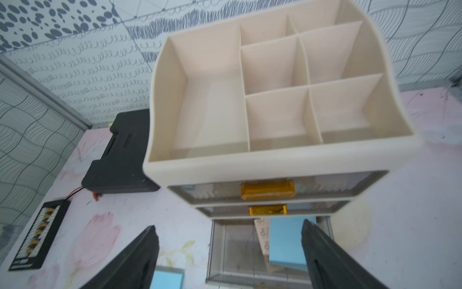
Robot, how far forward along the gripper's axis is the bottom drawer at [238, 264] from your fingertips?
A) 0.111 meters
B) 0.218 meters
A)
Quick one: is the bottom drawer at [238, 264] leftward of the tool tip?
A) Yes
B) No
B)
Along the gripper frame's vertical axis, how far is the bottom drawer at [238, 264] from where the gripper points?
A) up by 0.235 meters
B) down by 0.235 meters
B)
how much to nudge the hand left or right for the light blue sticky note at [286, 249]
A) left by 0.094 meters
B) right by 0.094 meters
B)
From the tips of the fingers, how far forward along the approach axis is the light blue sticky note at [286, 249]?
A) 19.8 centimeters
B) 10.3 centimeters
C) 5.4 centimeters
B)
